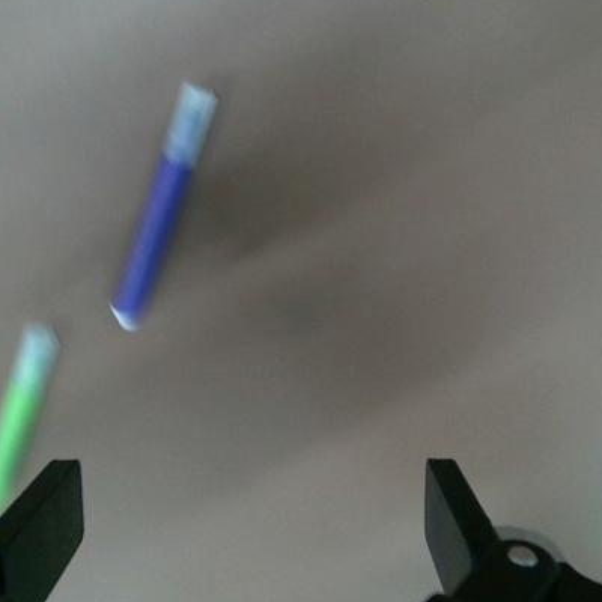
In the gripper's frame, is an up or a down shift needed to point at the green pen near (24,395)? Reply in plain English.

In gripper coordinates, pointing straight at the green pen near (24,395) requires the gripper to move down.

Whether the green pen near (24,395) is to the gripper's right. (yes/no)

no

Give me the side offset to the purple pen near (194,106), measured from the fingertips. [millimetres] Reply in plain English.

The left/right displacement of the purple pen near (194,106) relative to the tool tip is 36 mm left.

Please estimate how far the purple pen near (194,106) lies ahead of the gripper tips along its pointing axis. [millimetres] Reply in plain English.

The approach depth from the fingertips to the purple pen near (194,106) is about 124 mm.

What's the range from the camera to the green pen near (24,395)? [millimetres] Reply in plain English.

From the lens, the green pen near (24,395) is about 333 mm away.

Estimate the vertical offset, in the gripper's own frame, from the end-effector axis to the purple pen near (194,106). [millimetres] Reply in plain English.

Aligning the fingers with the purple pen near (194,106), as seen in the wrist camera, takes a vertical move of 121 mm up.

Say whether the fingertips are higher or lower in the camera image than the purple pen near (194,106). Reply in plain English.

The fingertips are lower in the camera image.

